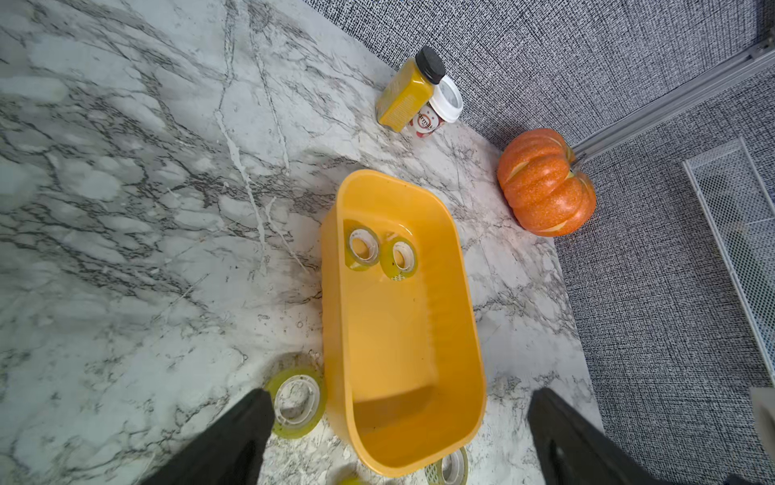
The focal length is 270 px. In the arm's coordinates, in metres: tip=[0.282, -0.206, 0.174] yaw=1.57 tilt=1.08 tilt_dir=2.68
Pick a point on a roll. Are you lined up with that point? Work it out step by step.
Roll: at (297, 386)
Going straight down, the gripper lands at: (262, 391)
Gap right in the picture ≈ 0.026 m
Gap up in the picture ≈ 0.003 m
Picture right, in the arm's axes = (cos(yaw), sin(yaw)) = (cos(1.57), sin(1.57)) = (0.001, 1.000)
Picture up, in the arm's axes = (-sin(yaw), cos(yaw)) = (-1.000, 0.001)
Move = gap right * picture right + gap up * picture up = 0.026 * (0.001, 1.000) + 0.003 * (-1.000, 0.001) = (-0.003, 0.026) m
New position = tip + move = (0.282, -0.206) + (-0.003, 0.026) = (0.279, -0.180) m
Length of the move = sqrt((-0.003)^2 + 0.026^2) = 0.026 m
Lined up (within 0.02 m)? 0.026 >= 0.02, so no
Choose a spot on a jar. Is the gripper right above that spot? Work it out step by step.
Jar: at (442, 110)
Going straight down, the gripper lands at: (262, 391)
Gap right in the picture ≈ 0.156 m
Gap up in the picture ≈ 0.335 m
Picture right, in the arm's axes = (cos(yaw), sin(yaw)) = (cos(1.57), sin(1.57)) = (0.001, 1.000)
Picture up, in the arm's axes = (-sin(yaw), cos(yaw)) = (-1.000, 0.001)
Move = gap right * picture right + gap up * picture up = 0.156 * (0.001, 1.000) + 0.335 * (-1.000, 0.001) = (-0.335, 0.156) m
New position = tip + move = (0.282, -0.206) + (-0.335, 0.156) = (-0.053, -0.050) m
Length of the move = sqrt((-0.335)^2 + 0.156^2) = 0.370 m
Lined up (within 0.02 m)? 0.370 >= 0.02, so no
